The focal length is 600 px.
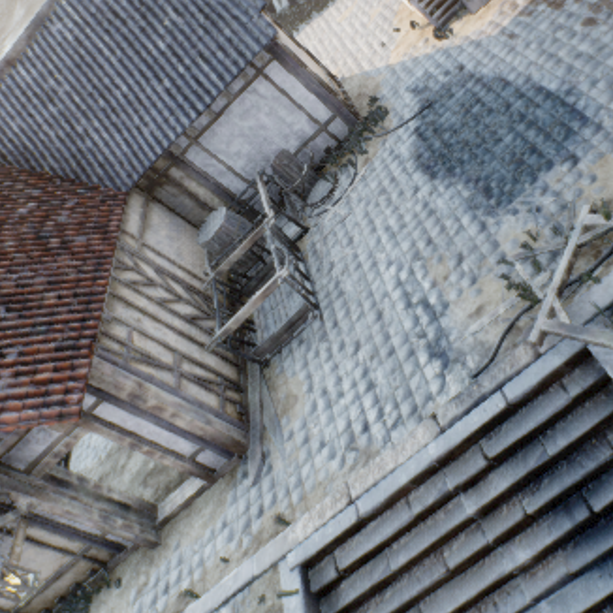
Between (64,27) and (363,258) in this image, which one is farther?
(64,27)

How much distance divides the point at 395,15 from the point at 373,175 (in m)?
5.62

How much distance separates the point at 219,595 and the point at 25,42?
10.5 meters

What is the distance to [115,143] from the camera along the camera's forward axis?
11.4 m

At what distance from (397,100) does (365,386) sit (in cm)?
624

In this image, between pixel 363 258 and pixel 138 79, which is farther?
pixel 138 79

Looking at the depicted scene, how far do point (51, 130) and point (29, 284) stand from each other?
4150 mm

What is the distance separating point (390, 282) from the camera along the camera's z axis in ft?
30.3

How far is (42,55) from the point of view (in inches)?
456

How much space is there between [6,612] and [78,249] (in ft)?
20.2

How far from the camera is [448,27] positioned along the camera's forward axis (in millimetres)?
11706

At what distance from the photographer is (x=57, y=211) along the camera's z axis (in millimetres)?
10901

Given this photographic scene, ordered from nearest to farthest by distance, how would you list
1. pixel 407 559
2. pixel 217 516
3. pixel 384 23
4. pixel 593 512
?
pixel 593 512, pixel 407 559, pixel 217 516, pixel 384 23

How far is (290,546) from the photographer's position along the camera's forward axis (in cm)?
822

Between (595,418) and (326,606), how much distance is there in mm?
3889

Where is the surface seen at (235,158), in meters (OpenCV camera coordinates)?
(-1.48, -3.15, 12.35)

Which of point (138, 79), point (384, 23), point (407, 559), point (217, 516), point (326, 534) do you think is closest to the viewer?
point (407, 559)

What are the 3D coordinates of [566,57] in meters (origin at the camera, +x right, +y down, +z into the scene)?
(4.03, -3.84, 8.60)

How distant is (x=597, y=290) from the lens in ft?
21.4

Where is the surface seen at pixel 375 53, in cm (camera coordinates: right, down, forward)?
(167, -615, 1367)

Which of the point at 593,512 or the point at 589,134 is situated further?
the point at 589,134

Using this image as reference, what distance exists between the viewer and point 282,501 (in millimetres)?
8785

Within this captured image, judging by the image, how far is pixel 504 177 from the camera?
8.42 meters
